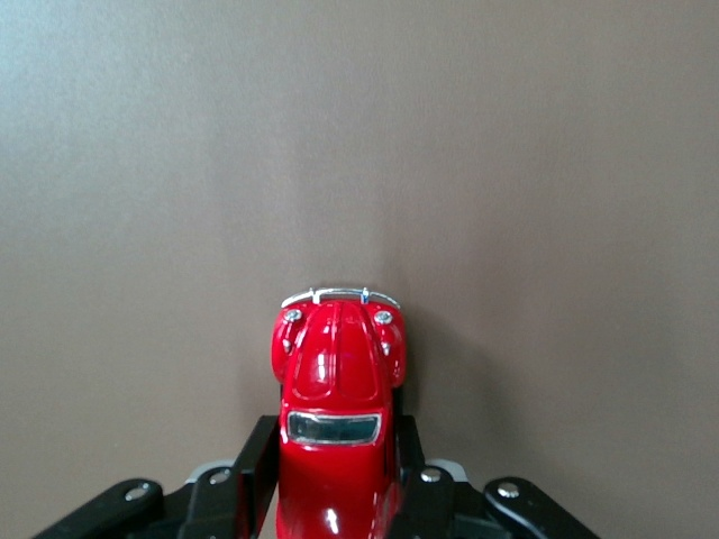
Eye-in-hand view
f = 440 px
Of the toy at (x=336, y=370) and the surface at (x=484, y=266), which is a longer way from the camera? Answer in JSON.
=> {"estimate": "surface at (x=484, y=266)"}
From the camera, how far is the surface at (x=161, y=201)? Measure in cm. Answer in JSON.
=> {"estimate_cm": 16.2}
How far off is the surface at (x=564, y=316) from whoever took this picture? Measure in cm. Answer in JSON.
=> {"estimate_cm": 15.4}
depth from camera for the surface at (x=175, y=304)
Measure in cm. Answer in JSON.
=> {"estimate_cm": 16.5}
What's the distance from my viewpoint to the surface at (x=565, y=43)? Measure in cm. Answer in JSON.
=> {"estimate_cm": 14.5}
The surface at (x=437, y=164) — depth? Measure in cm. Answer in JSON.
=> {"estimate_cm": 15.3}
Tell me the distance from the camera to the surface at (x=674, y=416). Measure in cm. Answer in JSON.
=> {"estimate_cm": 15.3}
